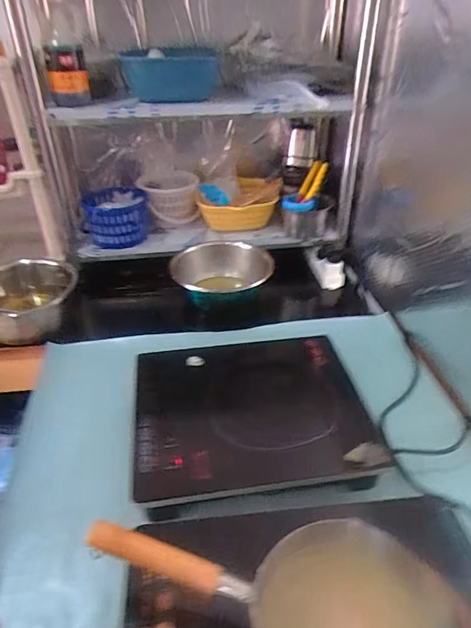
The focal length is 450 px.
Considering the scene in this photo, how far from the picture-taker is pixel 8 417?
3.625 feet

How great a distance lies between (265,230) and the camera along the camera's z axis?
4.183 ft

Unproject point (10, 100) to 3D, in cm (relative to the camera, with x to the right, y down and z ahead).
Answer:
(-50.5, -47.9, 99.8)

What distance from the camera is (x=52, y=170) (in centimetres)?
114.2

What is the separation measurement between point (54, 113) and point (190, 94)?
0.331 m

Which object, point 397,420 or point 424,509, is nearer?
point 424,509

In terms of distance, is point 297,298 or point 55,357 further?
point 297,298

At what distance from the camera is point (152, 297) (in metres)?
1.257

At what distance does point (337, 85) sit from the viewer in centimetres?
107.1

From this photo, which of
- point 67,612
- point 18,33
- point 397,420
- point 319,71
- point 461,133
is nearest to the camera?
point 67,612

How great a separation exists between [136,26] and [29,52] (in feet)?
1.113

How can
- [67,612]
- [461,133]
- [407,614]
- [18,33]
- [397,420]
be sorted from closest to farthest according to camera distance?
[407,614]
[67,612]
[397,420]
[18,33]
[461,133]

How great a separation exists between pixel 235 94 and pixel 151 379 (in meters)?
0.715

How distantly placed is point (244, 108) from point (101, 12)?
49.4cm

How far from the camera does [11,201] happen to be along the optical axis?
1383 millimetres

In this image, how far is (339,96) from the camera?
3.575ft

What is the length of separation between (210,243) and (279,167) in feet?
1.097

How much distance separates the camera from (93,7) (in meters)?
1.144

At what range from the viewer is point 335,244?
1304 millimetres

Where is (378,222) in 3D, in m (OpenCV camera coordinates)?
(0.403, -0.259, 1.255)

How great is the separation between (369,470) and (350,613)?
9.33 inches

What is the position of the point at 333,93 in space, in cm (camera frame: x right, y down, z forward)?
(24.0, -54.1, 108.9)

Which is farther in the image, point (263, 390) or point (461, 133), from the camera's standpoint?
point (461, 133)
